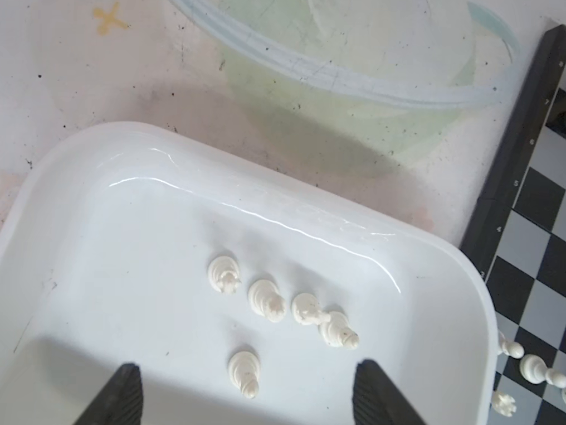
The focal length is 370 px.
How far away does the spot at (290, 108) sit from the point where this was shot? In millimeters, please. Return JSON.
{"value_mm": 257}
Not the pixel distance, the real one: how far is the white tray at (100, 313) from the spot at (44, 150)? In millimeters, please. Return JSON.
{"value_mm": 99}
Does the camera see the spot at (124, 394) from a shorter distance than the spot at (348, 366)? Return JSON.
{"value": true}
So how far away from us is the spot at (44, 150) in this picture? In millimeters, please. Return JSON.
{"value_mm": 219}
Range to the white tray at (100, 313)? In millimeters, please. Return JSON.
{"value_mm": 223}
